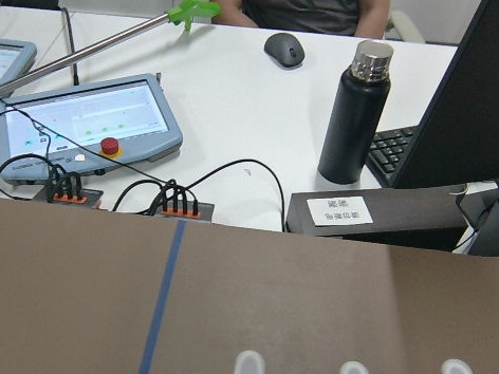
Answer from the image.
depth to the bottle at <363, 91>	0.669 metres.
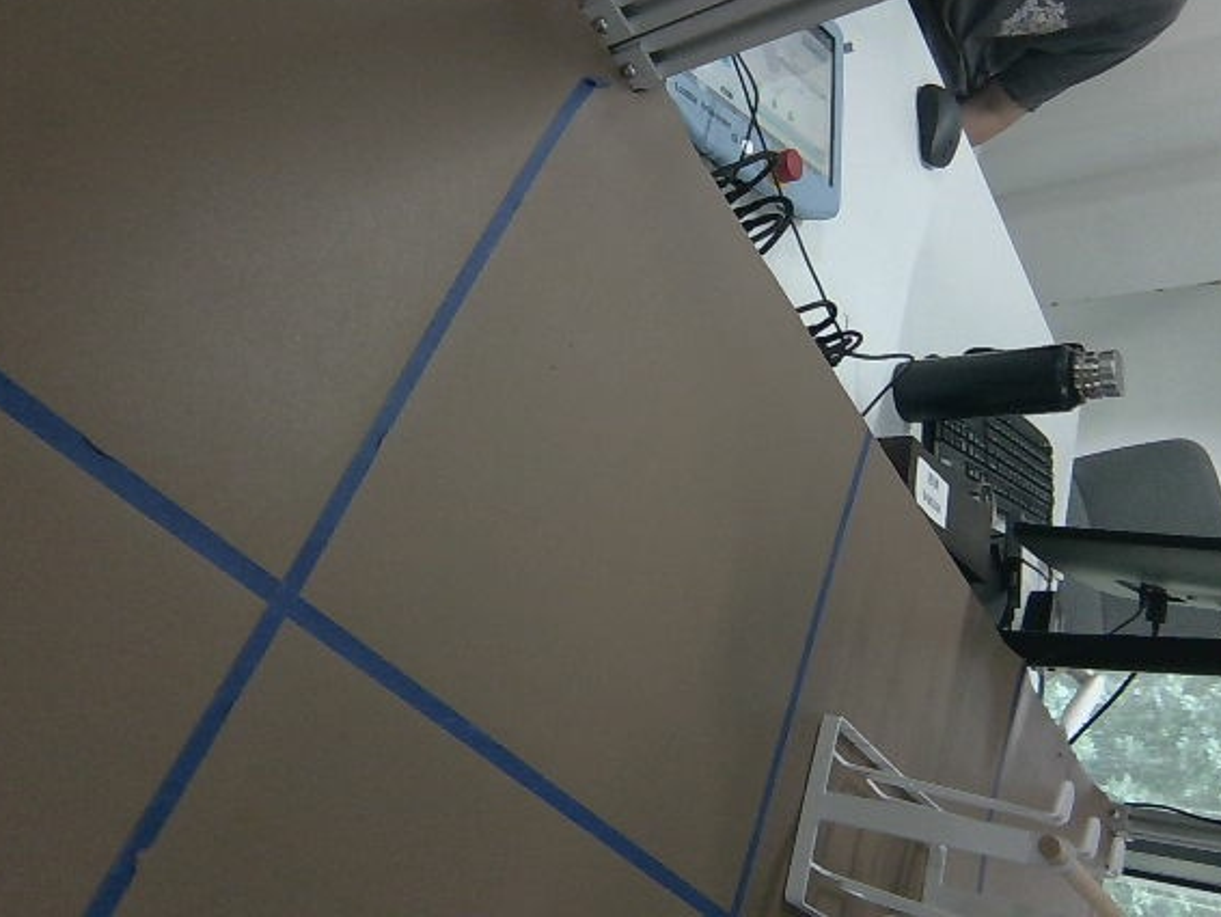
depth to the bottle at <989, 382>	1.064 metres.
